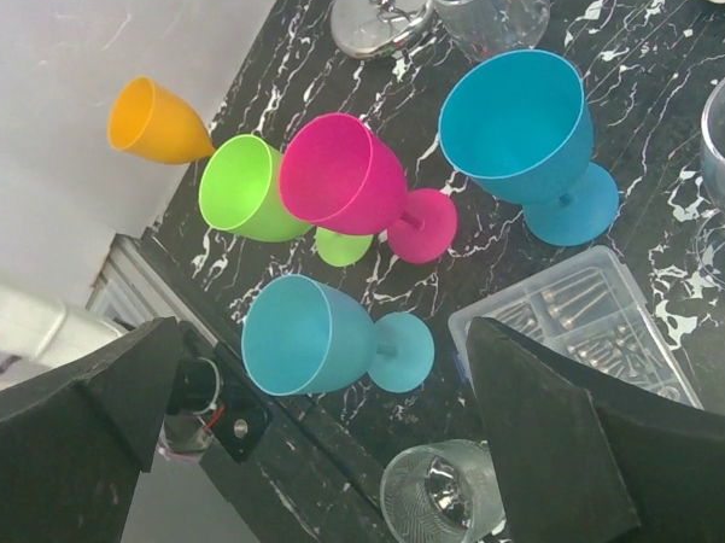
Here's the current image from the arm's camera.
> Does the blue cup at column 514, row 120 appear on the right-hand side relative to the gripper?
Yes
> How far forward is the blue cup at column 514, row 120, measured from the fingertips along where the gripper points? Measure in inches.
~8.6 inches
